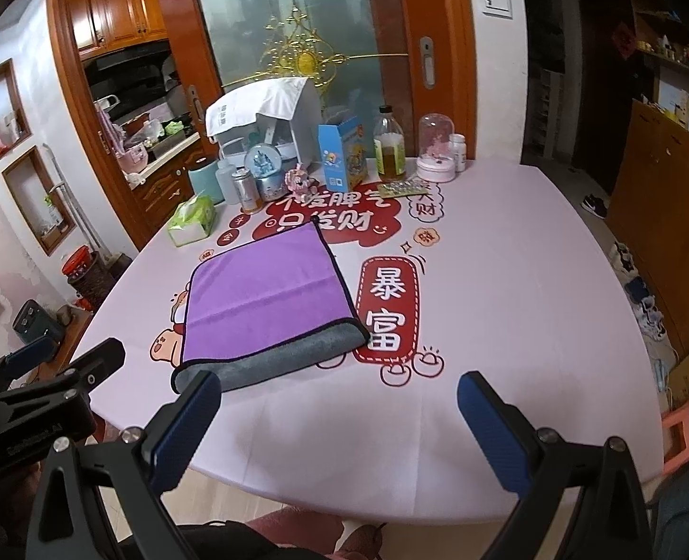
shallower of the surface at x=466, y=303 and the surface at x=429, y=476:
The surface at x=429, y=476.
line length the surface at x=429, y=476 to the surface at x=363, y=377:
0.15 m.
point-to-point distance the surface at x=219, y=223–the surface at x=466, y=303:
0.62 m.
depth reading for the surface at x=219, y=223:
0.70 m.
